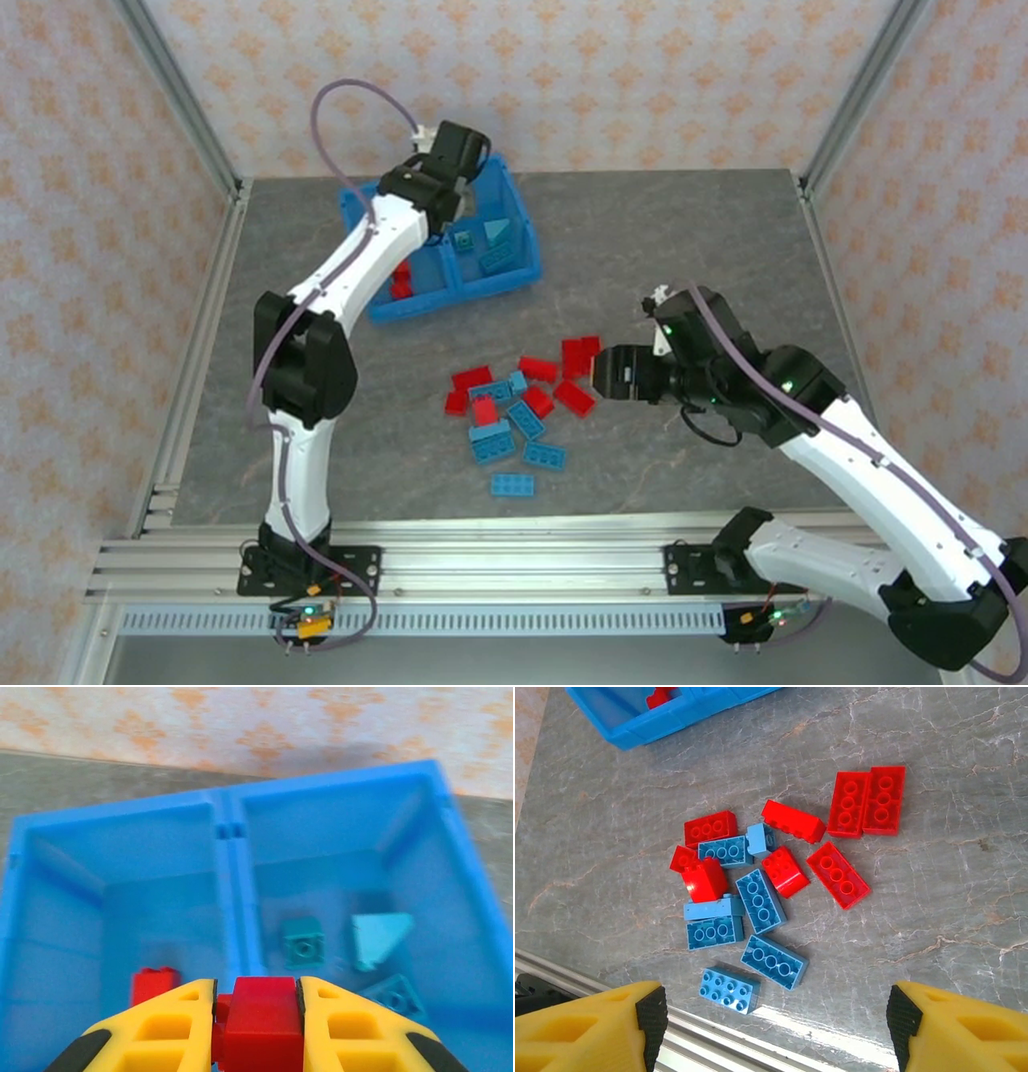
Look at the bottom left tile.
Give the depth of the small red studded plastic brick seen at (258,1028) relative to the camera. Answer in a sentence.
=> The depth of the small red studded plastic brick seen at (258,1028) is 2.5 in.
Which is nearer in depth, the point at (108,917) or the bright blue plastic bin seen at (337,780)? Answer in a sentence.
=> Of the point at (108,917) and the bright blue plastic bin seen at (337,780), the lower depth value goes to the bright blue plastic bin seen at (337,780).
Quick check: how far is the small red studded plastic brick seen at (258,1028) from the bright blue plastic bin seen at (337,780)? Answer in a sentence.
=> The small red studded plastic brick seen at (258,1028) and the bright blue plastic bin seen at (337,780) are 7.7 in apart.
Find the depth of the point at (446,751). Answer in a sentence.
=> The range from the camera to the point at (446,751) is 11.8 in.
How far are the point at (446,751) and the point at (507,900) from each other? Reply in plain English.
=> Straight-line distance, the point at (446,751) to the point at (507,900): 6.0 in.
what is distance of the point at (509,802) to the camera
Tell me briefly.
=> The depth of the point at (509,802) is 13.2 in.
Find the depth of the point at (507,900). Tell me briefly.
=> The point at (507,900) sits 11.7 in from the camera.
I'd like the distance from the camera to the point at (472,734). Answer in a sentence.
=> The point at (472,734) lies at roughly 11.0 in from the camera.
